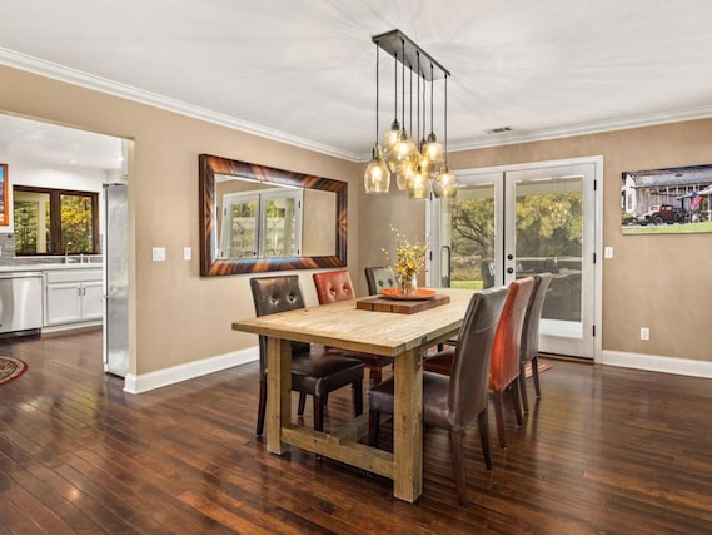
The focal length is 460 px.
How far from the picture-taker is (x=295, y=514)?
6.68 ft

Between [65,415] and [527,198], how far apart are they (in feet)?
15.6

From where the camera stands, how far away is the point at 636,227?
4.55 meters

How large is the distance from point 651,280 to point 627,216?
66 centimetres

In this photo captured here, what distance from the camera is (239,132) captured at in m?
4.55

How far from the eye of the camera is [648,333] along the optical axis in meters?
4.55

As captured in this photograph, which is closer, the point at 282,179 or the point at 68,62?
the point at 68,62

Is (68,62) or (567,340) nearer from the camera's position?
(68,62)

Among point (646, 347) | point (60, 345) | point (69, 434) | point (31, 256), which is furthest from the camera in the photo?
point (31, 256)

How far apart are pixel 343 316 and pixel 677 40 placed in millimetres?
2638

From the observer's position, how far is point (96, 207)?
7.30 m

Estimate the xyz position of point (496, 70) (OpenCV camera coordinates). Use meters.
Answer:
(1.00, -1.40, 3.30)

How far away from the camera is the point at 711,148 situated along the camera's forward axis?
13.9ft

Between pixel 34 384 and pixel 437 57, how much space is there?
4211 millimetres

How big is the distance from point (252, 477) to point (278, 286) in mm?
1244

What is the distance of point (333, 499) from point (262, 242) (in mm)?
3180

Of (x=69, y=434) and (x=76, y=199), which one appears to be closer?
(x=69, y=434)

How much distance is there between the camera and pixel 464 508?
2110 mm

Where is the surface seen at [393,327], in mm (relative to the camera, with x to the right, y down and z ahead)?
(191, 310, 2359)

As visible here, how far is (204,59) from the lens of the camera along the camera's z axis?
303cm

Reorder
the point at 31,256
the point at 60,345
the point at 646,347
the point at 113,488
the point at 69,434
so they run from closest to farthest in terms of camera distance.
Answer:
the point at 113,488, the point at 69,434, the point at 646,347, the point at 60,345, the point at 31,256

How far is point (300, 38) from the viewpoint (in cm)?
274

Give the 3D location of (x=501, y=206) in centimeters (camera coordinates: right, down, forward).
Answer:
(164, -69, 523)
